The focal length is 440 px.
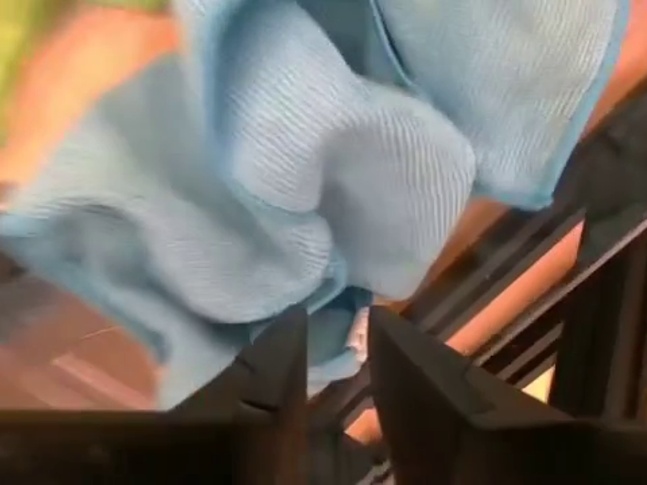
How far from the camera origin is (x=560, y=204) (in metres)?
0.212

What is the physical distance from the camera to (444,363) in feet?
0.246

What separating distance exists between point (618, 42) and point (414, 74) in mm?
61

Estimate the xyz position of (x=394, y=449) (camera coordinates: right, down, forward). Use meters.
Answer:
(0.014, 0.040, 0.085)

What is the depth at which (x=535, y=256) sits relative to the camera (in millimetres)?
218

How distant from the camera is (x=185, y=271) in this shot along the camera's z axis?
0.160m

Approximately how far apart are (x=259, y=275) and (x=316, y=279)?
2.1 centimetres

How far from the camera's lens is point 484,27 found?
13.8 centimetres

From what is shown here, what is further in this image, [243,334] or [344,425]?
[344,425]

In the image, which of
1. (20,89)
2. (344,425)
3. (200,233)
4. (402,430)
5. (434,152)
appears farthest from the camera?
(344,425)

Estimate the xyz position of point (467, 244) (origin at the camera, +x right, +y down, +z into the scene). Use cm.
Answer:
(7.2, 0.1, 22.5)

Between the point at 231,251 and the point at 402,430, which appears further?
the point at 231,251

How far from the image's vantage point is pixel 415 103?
135 millimetres

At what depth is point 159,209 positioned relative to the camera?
16.2cm

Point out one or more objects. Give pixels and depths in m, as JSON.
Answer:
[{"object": "blue towel", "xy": [337, 317], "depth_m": 0.173}]

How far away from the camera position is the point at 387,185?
0.469 ft

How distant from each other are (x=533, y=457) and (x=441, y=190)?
0.109 meters

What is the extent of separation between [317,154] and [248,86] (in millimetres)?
27
